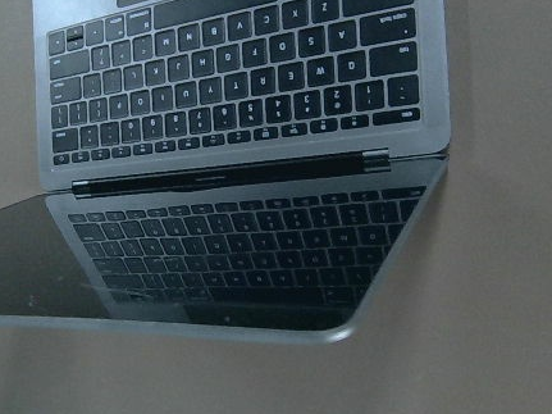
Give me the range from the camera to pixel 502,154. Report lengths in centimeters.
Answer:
Approx. 32.4 centimeters.
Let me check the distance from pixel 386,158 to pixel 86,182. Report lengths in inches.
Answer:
Approx. 8.7 inches.
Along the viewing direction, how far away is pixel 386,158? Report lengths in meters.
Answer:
Approx. 0.341 meters.
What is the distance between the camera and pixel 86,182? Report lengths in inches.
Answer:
Approx. 17.0 inches.
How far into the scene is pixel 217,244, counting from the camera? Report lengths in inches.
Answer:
Approx. 9.5 inches.
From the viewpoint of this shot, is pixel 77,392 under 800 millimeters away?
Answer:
Yep.
